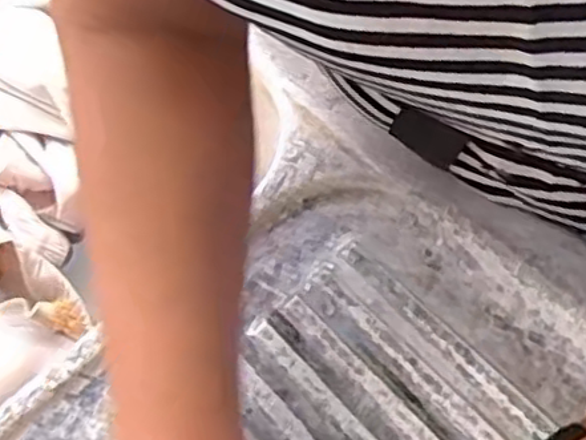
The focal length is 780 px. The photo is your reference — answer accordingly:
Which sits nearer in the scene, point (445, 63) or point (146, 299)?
point (445, 63)

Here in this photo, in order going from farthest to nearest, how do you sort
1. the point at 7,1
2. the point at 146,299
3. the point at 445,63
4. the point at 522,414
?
1. the point at 7,1
2. the point at 522,414
3. the point at 146,299
4. the point at 445,63

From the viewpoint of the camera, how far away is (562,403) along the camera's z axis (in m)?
0.336

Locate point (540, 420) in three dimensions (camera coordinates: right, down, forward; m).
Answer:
(0.100, 0.080, 0.331)

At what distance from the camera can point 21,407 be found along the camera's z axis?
0.368 m

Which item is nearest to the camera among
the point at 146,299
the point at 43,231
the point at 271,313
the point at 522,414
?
the point at 146,299

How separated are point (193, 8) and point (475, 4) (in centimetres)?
12.7

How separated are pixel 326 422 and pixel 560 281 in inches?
4.61

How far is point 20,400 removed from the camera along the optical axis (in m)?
0.368

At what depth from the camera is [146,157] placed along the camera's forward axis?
27.7 centimetres

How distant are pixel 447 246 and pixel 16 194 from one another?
1.018 feet

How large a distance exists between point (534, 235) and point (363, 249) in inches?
3.05

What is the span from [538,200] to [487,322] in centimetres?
6.1

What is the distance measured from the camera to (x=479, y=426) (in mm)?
333

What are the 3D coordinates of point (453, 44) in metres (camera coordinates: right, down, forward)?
(0.043, -0.047, 0.209)

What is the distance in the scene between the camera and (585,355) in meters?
0.341

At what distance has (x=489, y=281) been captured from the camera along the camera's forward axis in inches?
14.24

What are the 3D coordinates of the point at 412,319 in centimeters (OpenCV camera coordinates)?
(5.3, 4.4, 35.9)

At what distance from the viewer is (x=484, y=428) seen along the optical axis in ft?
1.089

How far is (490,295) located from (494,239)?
0.082 feet

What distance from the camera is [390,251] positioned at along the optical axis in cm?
37.7

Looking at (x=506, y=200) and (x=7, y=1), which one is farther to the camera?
(x=7, y=1)

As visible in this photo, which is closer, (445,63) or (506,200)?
(445,63)
